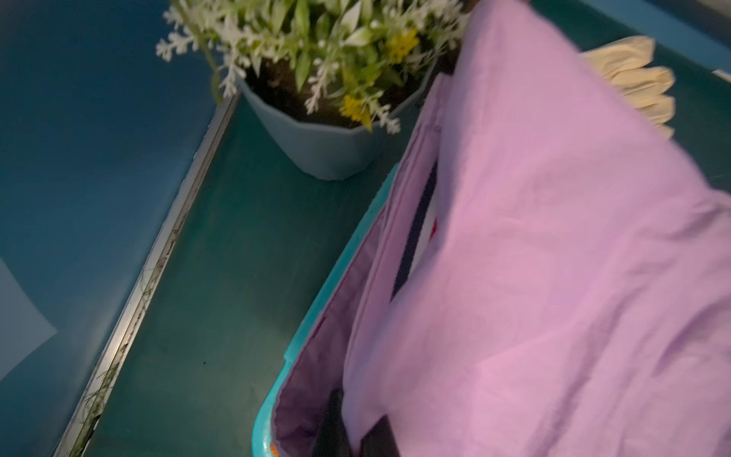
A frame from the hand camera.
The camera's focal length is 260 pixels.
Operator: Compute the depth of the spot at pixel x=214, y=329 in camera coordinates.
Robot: approximately 9.6 inches
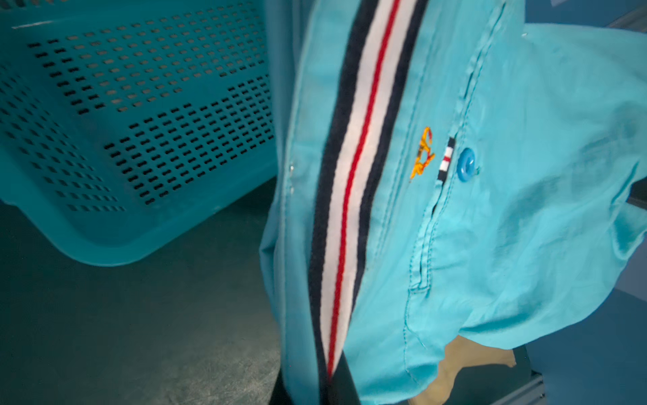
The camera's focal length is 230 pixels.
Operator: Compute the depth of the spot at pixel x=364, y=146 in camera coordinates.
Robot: approximately 2.7 inches
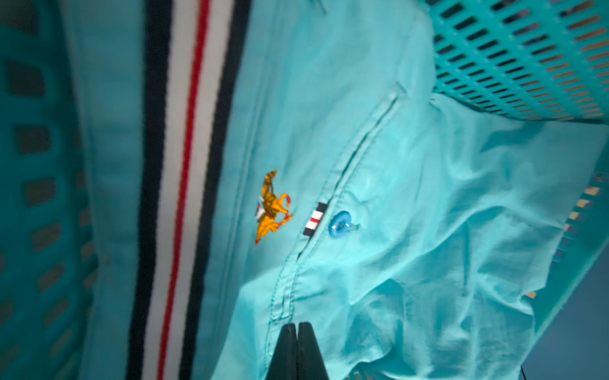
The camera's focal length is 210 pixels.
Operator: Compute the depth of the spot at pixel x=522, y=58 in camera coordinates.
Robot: approximately 4.3 inches
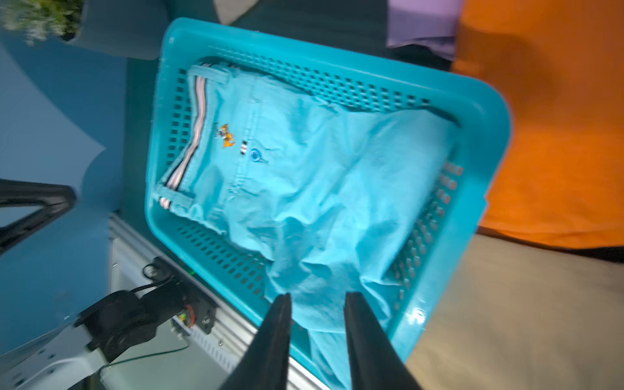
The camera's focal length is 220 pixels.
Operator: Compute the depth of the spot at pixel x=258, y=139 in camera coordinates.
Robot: approximately 10.9 inches
